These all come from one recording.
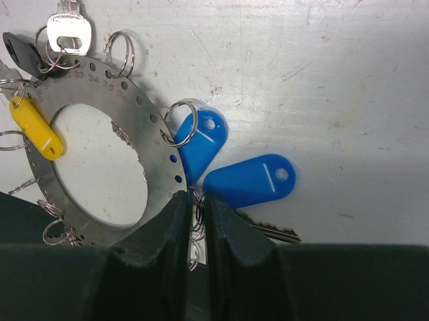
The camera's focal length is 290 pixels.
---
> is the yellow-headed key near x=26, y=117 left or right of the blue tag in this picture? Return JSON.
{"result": "left"}
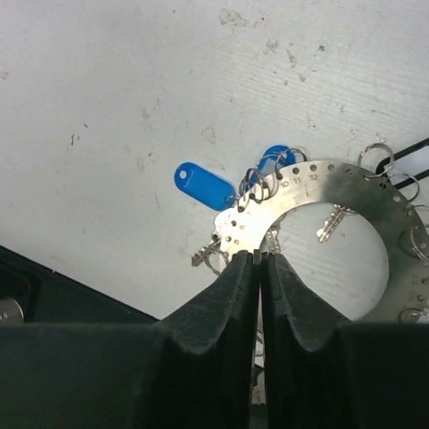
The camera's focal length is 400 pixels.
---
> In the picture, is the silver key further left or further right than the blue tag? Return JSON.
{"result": "right"}
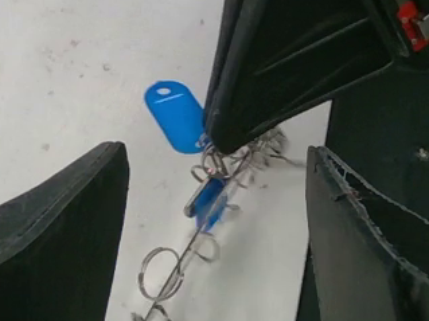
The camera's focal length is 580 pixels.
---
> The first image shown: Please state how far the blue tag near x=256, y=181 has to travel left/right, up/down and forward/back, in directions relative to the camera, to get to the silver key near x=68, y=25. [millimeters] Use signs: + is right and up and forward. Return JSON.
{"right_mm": -95, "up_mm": 80, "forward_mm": 12}
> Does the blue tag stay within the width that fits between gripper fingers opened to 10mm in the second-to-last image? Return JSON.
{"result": false}
